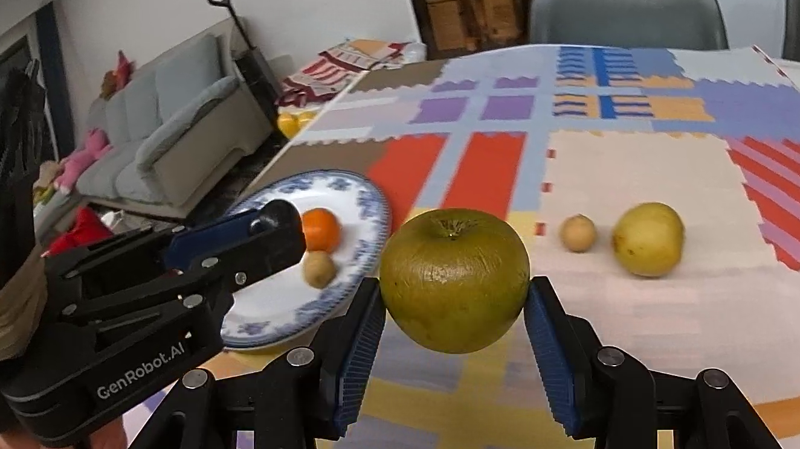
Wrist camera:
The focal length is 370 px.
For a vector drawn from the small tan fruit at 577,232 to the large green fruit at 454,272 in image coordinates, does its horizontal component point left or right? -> left
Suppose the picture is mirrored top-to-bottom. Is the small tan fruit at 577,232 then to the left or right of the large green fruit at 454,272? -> right
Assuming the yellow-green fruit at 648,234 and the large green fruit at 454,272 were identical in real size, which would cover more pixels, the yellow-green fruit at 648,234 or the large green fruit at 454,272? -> the large green fruit
